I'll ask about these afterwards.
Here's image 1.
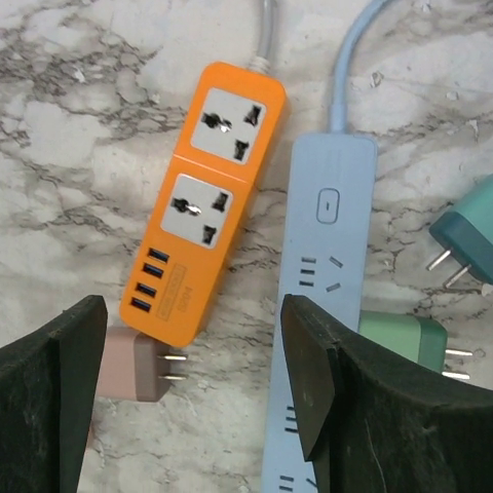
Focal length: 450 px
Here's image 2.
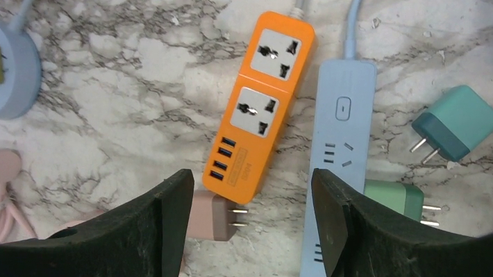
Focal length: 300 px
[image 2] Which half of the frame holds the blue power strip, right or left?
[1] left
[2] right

[2]

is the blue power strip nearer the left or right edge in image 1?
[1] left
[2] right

[2]

